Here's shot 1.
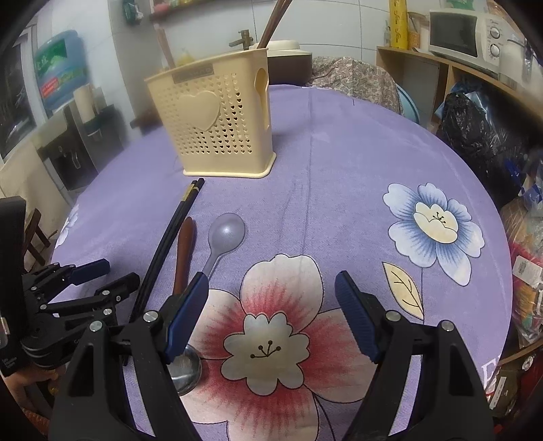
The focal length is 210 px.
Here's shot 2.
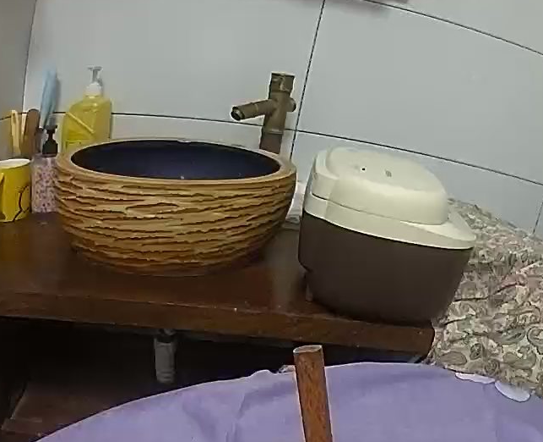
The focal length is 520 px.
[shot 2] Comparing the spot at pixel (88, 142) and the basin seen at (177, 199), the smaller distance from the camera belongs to the basin seen at (177, 199).
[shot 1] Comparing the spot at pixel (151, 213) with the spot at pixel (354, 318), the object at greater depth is the spot at pixel (151, 213).
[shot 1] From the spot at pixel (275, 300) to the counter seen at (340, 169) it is 182 mm.
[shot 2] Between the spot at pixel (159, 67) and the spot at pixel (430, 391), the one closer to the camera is the spot at pixel (430, 391).
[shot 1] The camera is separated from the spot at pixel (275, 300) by 153 mm.
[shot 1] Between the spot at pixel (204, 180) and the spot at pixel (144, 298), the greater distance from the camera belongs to the spot at pixel (204, 180).
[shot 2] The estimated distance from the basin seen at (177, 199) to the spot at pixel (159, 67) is 479 mm.
